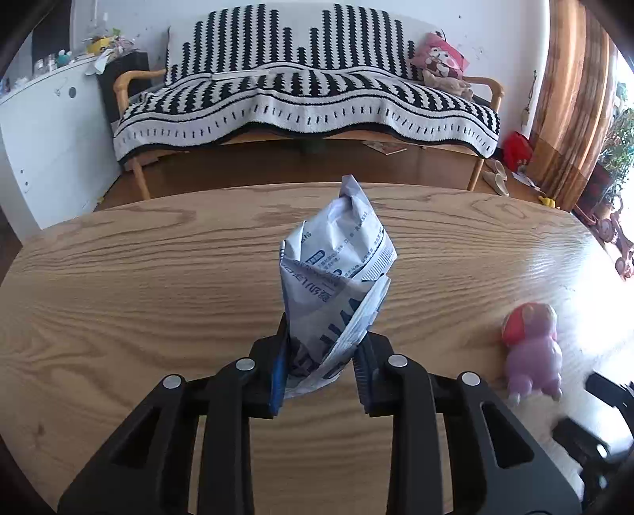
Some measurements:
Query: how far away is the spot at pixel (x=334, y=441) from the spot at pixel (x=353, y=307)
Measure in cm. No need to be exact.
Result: 8 centimetres.
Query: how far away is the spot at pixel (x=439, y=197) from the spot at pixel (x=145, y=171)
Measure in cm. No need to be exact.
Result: 163 centimetres.
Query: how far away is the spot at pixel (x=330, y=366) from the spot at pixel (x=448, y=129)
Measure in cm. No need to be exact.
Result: 100 centimetres.
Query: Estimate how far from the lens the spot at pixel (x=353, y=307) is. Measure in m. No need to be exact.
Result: 0.08 metres.
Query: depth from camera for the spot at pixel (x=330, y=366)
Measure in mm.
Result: 92 millimetres.
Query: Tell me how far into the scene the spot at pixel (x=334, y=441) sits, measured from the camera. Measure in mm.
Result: 103 millimetres.
